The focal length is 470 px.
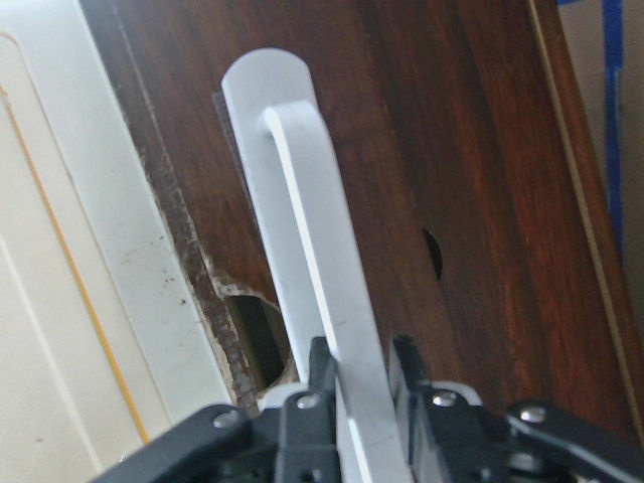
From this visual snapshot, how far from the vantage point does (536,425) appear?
100 mm

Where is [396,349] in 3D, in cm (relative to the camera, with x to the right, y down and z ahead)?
(2.0, 3.3, 14.2)

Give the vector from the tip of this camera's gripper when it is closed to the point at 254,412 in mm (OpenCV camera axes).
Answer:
(-45, 36, 46)

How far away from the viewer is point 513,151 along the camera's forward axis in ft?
0.743

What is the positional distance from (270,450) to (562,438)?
0.196 ft

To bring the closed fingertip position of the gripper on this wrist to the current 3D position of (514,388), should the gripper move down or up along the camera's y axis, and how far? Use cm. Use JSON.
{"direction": "down", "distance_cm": 3.6}

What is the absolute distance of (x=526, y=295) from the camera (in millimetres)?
233

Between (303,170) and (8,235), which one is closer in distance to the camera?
(303,170)

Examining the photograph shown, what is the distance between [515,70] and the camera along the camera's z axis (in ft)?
0.733

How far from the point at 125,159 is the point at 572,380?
23.9cm

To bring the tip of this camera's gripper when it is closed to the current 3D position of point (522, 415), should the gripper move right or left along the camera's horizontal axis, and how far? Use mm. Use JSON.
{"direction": "right", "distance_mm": 31}

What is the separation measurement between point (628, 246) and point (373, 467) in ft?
0.594

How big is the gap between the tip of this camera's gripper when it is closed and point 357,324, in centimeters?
2.7

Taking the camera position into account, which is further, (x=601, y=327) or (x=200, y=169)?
(x=601, y=327)

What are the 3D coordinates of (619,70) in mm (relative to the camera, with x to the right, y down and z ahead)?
(128, -75, 207)

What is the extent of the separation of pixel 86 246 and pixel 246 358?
0.081 metres

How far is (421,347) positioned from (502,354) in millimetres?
52

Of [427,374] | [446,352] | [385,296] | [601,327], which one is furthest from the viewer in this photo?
[601,327]

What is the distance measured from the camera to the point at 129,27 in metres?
0.184

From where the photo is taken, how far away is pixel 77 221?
7.51 inches

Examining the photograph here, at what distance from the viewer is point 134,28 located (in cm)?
18.5

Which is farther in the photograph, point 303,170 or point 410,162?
point 410,162

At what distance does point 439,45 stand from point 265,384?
0.171m

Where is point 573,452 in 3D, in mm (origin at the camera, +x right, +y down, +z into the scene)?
(47, 41, 92)

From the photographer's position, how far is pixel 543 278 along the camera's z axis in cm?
23.5

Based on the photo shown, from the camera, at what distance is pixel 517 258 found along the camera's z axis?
23.1 centimetres

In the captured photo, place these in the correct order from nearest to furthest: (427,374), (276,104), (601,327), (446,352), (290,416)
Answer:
(290,416)
(427,374)
(276,104)
(446,352)
(601,327)
